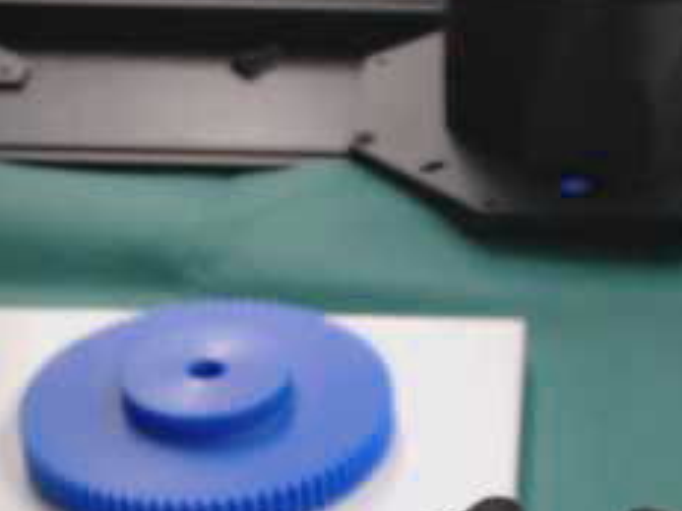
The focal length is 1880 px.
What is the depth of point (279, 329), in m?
0.609
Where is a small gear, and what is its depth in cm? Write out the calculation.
Position in the image: (211, 420)
Edge pixels: (25, 437), (392, 401)
Size in the image = √((392 − 25)² + (437 − 401)²) = 369 px
True size ≈ 11.0 cm
Distance from the camera = focal length × true size ÷ size in the image = 1880 × 11.0 ÷ 369 = 56.0 cm
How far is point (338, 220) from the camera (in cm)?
70.4
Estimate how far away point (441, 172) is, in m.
0.715
